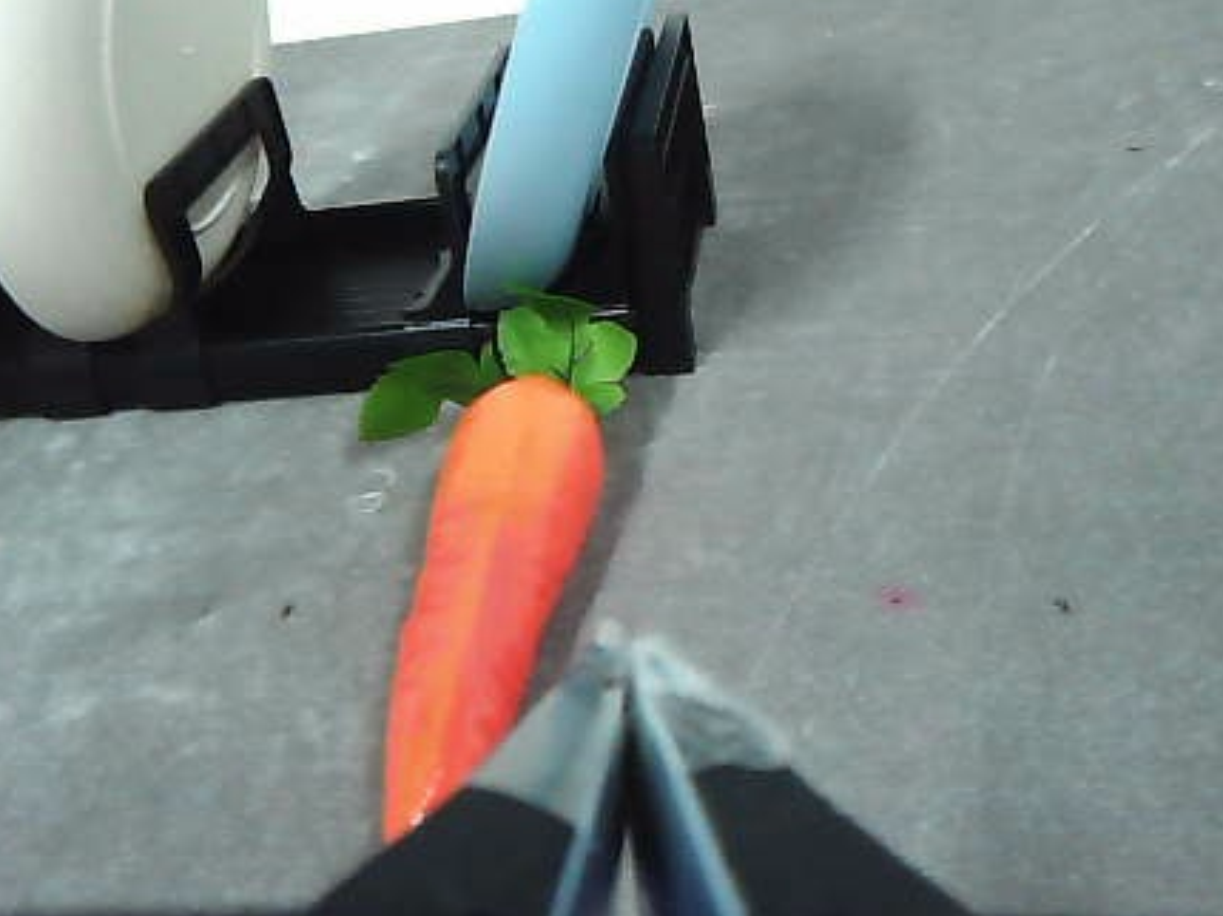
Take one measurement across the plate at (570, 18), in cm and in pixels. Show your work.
Real span: about 3.1 cm
Endpoints: (526, 5), (638, 39)
Span in the image = sqrt((638 - 526)^2 + (39 - 5)^2) = 117 px
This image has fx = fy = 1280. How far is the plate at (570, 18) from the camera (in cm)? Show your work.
Depth = focal length * real span / span in the image = 1280 * 3.1 / 117 = 33.9 cm
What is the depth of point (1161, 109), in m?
0.51
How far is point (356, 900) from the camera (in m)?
0.08
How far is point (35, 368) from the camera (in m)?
0.44
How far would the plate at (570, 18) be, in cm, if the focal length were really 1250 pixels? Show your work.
Depth = focal length * real span / span in the image = 1250 * 3.1 / 117 = 33.1 cm
